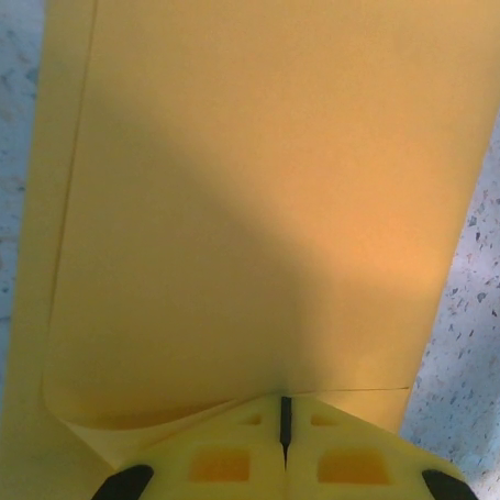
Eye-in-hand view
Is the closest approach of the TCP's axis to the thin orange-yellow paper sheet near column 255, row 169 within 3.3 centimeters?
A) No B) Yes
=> A)
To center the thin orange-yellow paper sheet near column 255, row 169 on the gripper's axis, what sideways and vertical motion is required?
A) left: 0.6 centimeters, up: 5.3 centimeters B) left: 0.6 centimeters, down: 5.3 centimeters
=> A)
